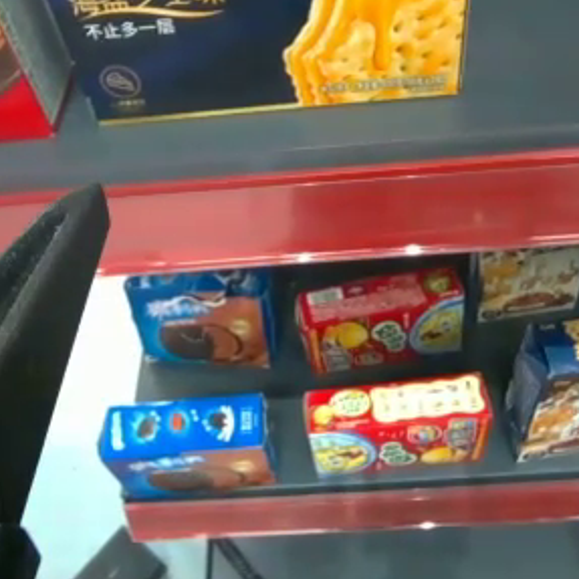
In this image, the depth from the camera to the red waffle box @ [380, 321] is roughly 57.2 cm.
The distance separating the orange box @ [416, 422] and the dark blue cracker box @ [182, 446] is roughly 18.2 cm.
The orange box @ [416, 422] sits 51.1 cm from the camera.
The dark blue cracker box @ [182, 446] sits 51.6 cm from the camera.
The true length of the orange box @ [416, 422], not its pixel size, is 14.0 cm.
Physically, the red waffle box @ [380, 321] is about 14.0 cm in length.
